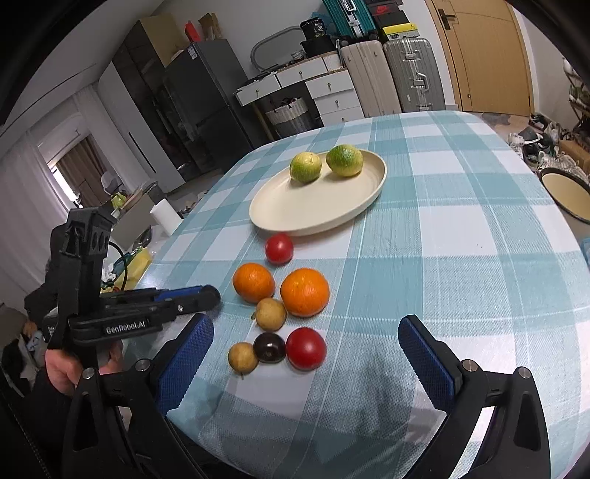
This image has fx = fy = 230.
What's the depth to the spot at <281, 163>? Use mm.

484

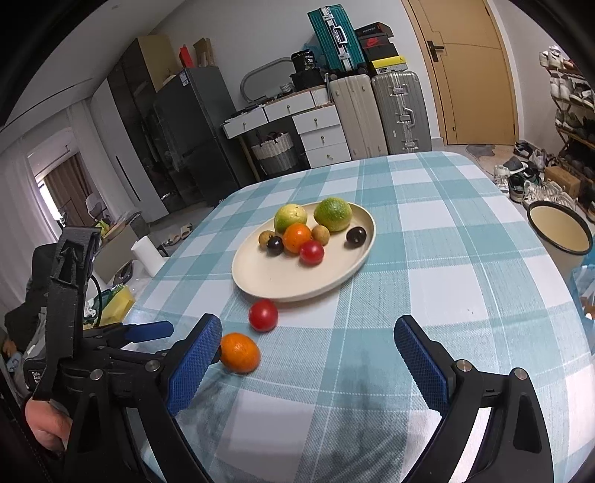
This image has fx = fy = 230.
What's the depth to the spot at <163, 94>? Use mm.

1716

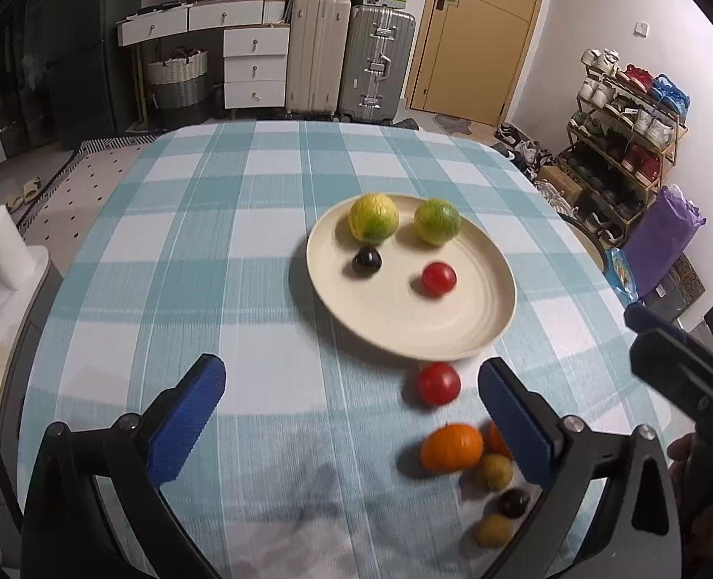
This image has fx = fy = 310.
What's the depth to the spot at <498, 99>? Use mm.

2430

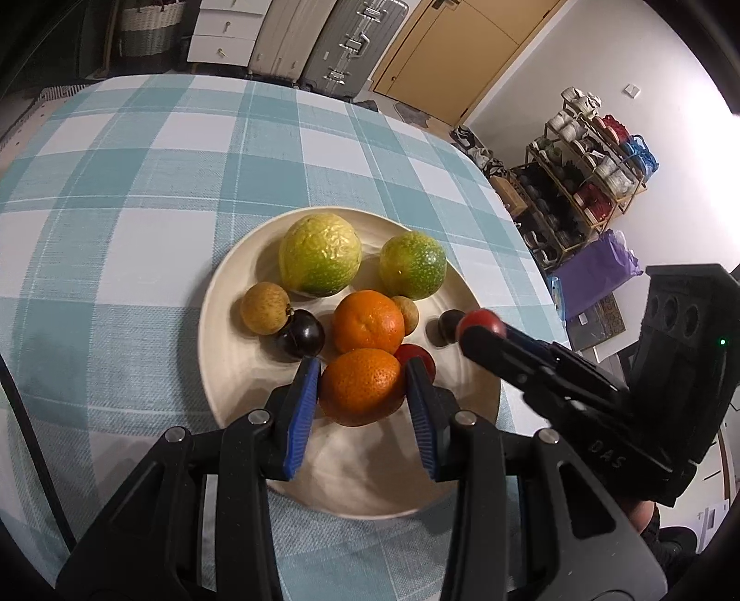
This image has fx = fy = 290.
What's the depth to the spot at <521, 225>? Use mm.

1682

